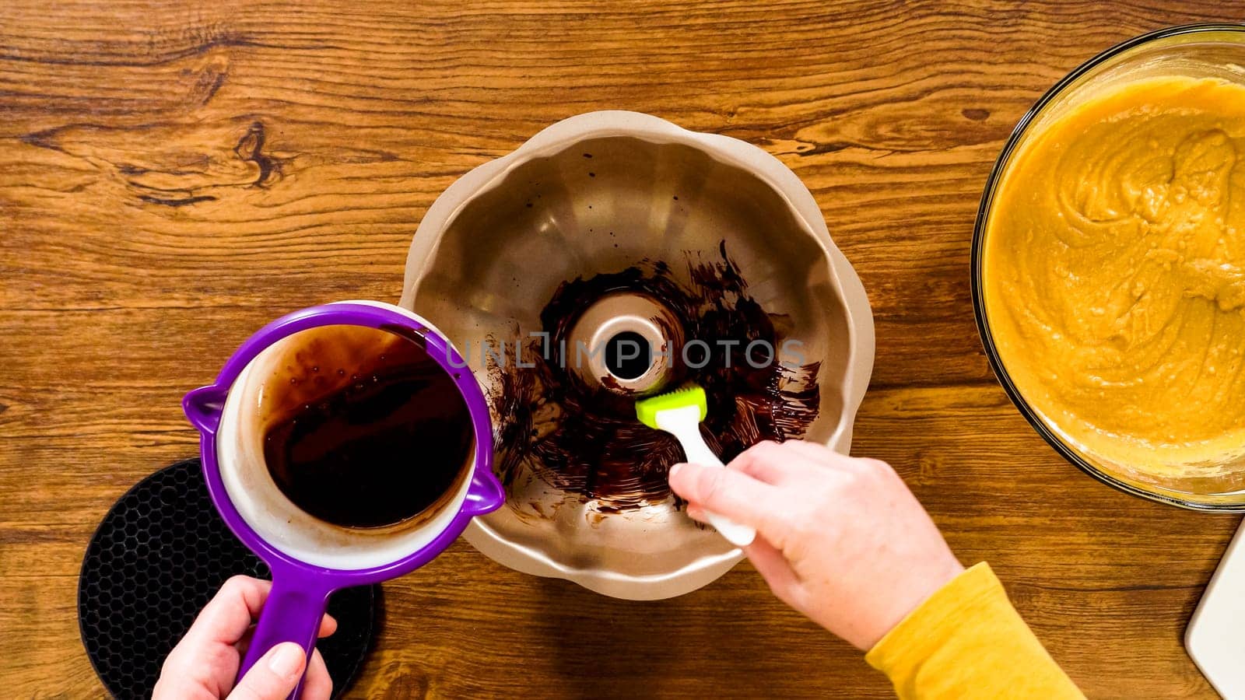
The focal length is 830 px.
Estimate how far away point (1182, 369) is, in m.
0.490
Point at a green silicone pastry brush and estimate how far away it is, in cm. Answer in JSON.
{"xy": [689, 435], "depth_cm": 43.0}
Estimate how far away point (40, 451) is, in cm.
54.6
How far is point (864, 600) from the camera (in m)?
0.395
